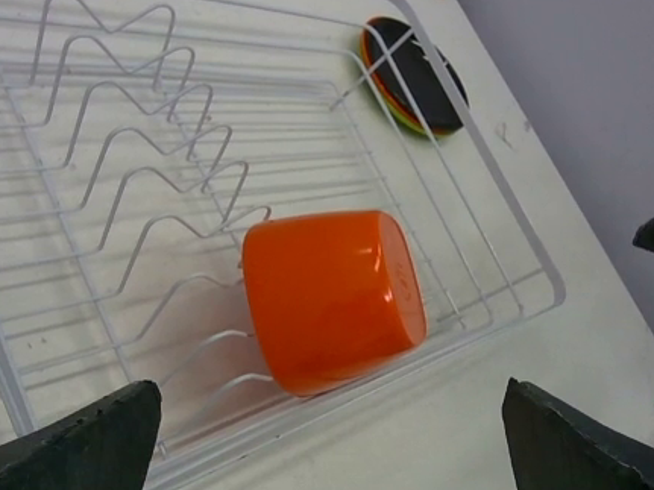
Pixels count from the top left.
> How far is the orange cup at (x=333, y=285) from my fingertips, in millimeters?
Approx. 176 mm.
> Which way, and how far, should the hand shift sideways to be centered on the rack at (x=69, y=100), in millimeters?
Left: 192 mm.
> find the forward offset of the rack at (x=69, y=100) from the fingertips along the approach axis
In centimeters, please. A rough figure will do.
Approx. 31 cm.
